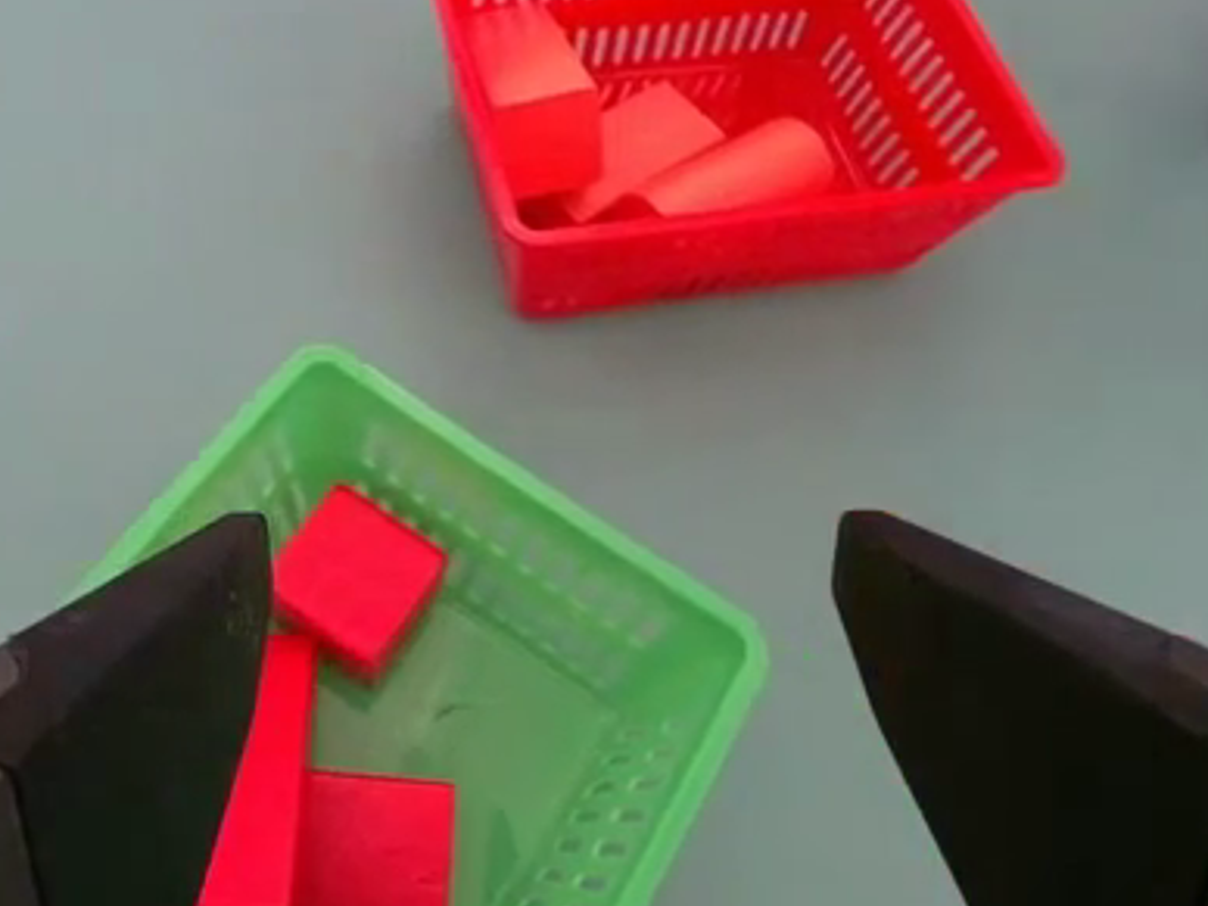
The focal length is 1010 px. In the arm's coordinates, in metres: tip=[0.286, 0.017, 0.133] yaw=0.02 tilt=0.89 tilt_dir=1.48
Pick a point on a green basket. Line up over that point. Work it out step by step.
Green basket: pixel (518, 717)
Where the gripper would land: (430, 778)
Gap right in the picture ~ 0.021 m
Gap up in the picture ~ 0.015 m
Picture right, in the arm's axes = (cos(yaw), sin(yaw)) = (cos(0.02), sin(0.02)) = (1.000, 0.020)
Picture up, in the arm's axes = (-sin(yaw), cos(yaw)) = (-0.020, 1.000)
Move = gap right * picture right + gap up * picture up = 0.021 * (1.000, 0.020) + 0.015 * (-0.020, 1.000) = (0.021, 0.015) m
Goal = tip + move = (0.286, 0.017) + (0.021, 0.015) = (0.307, 0.032) m
Distance to move = sqrt(0.021**2 + 0.015**2) = 0.026 m
Already lined up (within 0.02 m)? 0.026 >= 0.02, so no
